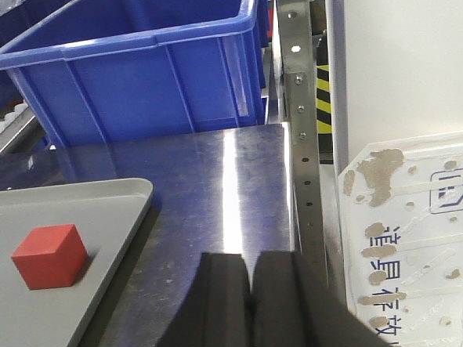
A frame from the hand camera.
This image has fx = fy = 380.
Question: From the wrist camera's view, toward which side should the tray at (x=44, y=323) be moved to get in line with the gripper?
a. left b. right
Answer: b

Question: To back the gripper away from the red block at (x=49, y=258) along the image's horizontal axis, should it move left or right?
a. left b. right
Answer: b

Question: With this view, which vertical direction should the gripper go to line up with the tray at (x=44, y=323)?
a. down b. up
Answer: a

